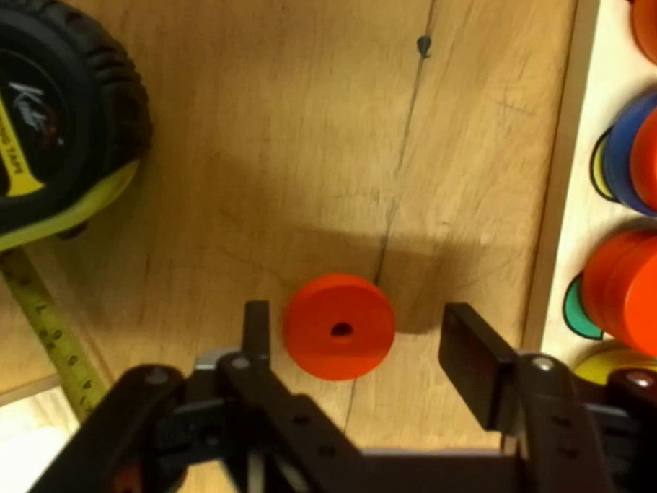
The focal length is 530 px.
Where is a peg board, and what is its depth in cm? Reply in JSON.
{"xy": [611, 74], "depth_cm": 15.6}
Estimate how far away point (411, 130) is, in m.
0.166
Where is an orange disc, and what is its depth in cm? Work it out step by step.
Position in the image: (338, 330)
Edges: (284, 327), (394, 327)
Span in pixels = 394 - 284 = 110 px
Actual span ≈ 3.5 cm
Depth = focal length · actual span / span in pixels = 530 · 3.5 / 110 = 16.9 cm
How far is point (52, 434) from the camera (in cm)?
18.4
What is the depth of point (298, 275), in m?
0.177
